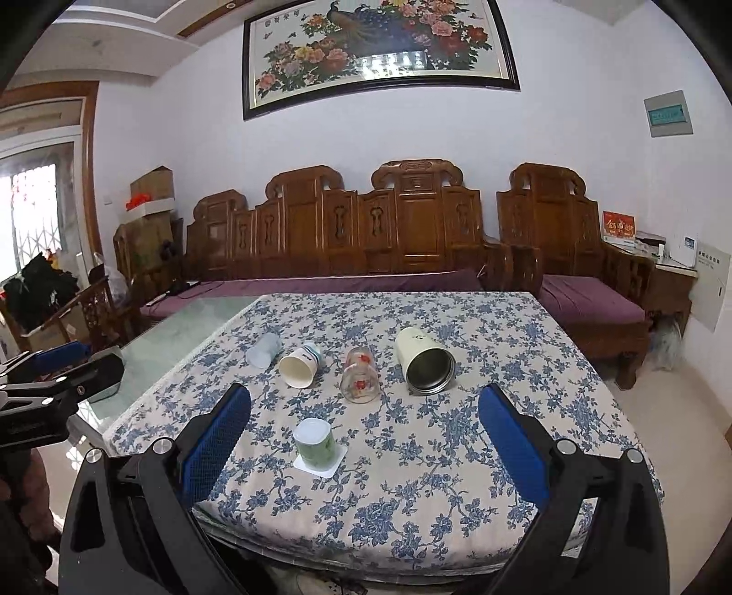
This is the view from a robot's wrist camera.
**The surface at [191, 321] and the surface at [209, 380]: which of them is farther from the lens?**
Checking the surface at [191, 321] against the surface at [209, 380], the farther from the camera turns out to be the surface at [191, 321].

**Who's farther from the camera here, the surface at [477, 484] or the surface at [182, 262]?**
From the camera's viewpoint, the farther of the surface at [477, 484] and the surface at [182, 262] is the surface at [182, 262].

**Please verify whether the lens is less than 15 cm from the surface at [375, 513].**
No

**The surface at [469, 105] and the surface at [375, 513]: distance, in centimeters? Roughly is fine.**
A straight line from the surface at [469, 105] to the surface at [375, 513] would be 183 cm long.

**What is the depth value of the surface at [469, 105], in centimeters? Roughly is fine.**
The z-distance from the camera to the surface at [469, 105] is 125 cm.

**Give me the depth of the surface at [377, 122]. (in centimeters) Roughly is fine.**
The camera is separated from the surface at [377, 122] by 141 cm.

